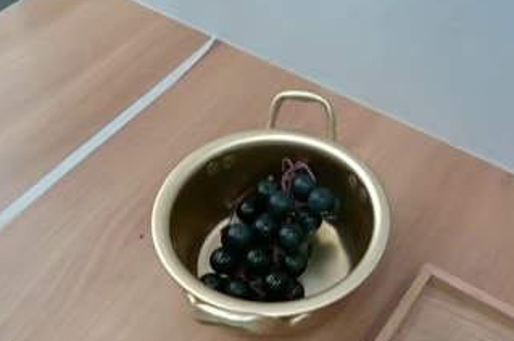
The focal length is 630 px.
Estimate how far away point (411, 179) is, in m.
0.564
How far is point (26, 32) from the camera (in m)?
0.650
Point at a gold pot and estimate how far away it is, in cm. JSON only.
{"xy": [202, 190], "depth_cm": 47.9}
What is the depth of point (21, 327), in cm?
45.2
